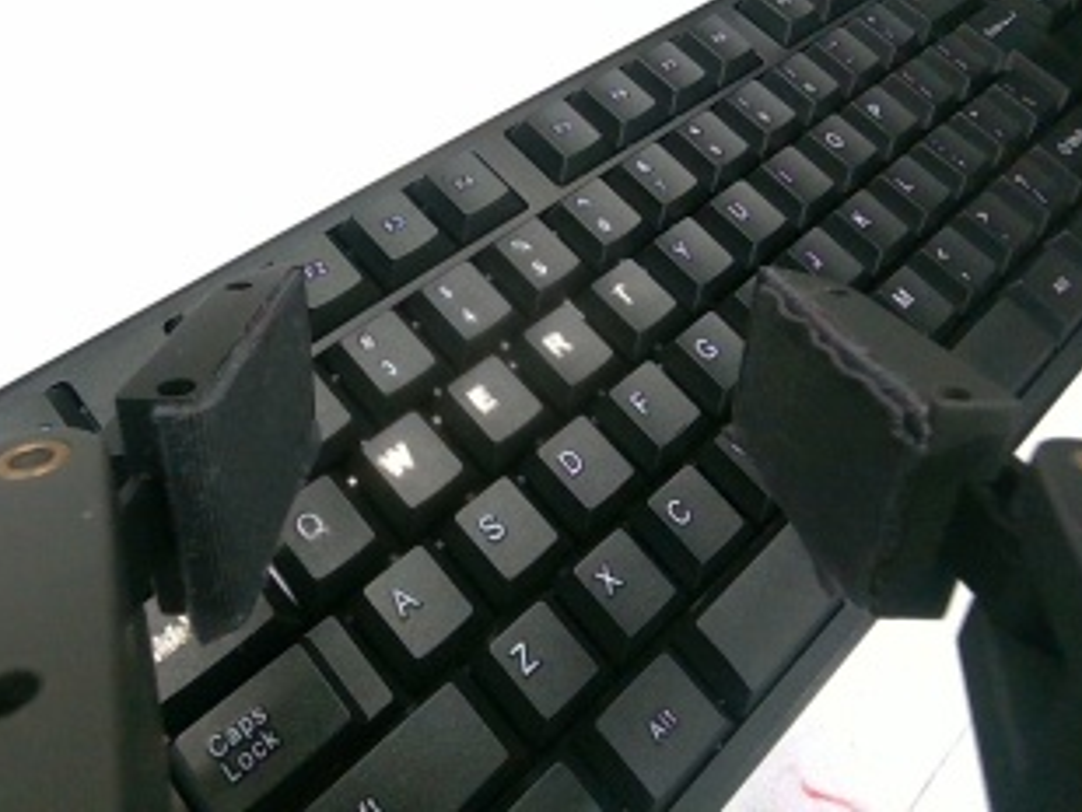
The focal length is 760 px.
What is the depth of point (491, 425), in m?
0.133
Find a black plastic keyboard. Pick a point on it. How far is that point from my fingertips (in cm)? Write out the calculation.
Where the fingertips would meet: at (510, 359), depth ≈ 10.8 cm
Black plastic keyboard: at (544, 635), depth ≈ 12.0 cm
Forward = object depth − fingertip depth = 12.0 − 10.8 = 1.2 cm
Right of the fingertips ≈ 0.6 cm
Down from the fingertips ≈ 4.3 cm
Distance = √(forward² + right² + down²) = √(1.2² + 0.6² + 4.3²) = 4.5 cm
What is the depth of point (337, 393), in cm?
13.5
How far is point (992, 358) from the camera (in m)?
0.159
